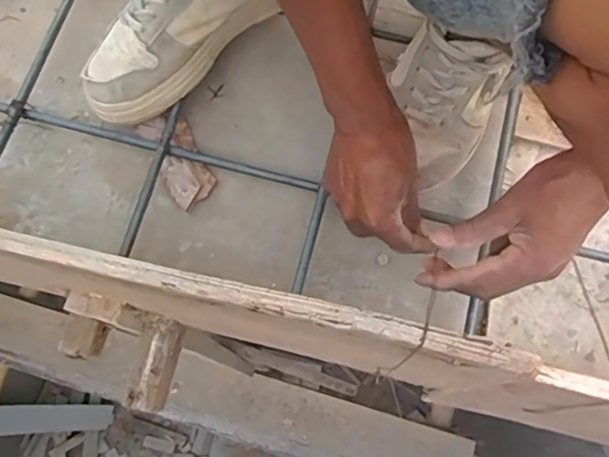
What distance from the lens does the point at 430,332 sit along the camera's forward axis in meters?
0.353

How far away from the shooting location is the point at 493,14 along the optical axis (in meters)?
0.288

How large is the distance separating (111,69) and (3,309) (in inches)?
83.37

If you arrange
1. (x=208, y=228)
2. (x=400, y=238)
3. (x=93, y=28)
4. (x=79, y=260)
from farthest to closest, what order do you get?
(x=93, y=28), (x=208, y=228), (x=400, y=238), (x=79, y=260)

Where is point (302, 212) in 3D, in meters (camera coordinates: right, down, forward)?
(-0.002, -0.016, 0.562)

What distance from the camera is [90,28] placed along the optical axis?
2.058ft

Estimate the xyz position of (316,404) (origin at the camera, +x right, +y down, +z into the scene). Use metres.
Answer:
(0.049, 0.692, 2.200)

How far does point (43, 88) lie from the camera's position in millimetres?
599

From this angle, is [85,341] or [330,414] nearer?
[85,341]

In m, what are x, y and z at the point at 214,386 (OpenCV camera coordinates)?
(-0.370, 0.647, 2.296)

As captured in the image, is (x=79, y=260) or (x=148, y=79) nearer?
(x=79, y=260)

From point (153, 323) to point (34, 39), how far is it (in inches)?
13.56

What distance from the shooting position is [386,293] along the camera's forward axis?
546 millimetres

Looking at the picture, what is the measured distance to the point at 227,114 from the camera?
0.588m

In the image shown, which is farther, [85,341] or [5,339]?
[5,339]

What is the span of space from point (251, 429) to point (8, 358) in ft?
3.500

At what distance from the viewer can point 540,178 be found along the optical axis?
0.388m

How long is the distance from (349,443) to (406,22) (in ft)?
6.515

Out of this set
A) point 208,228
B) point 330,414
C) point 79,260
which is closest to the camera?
point 79,260

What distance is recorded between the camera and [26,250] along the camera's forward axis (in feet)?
1.228

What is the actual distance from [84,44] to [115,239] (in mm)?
233

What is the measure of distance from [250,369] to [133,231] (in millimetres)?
1560

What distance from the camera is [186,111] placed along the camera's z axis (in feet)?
1.942
